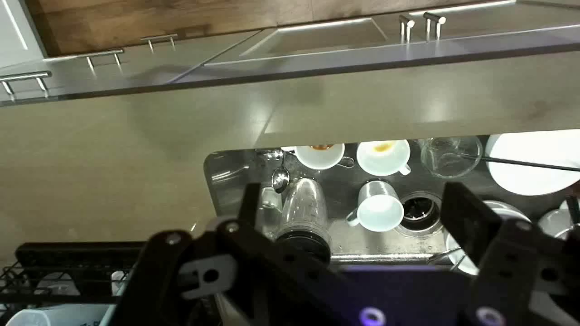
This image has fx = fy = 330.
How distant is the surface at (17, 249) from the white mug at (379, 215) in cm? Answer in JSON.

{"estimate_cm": 68.9}

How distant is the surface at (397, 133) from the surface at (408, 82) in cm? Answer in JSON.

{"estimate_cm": 6.8}

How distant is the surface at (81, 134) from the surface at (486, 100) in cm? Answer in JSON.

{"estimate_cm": 55.9}

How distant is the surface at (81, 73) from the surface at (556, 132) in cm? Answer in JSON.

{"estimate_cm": 87.1}

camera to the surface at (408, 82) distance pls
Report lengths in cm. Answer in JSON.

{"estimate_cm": 40.0}

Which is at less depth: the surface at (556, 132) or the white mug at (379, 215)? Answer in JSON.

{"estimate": "surface at (556, 132)"}

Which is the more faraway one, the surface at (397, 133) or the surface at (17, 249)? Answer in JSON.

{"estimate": "surface at (17, 249)"}

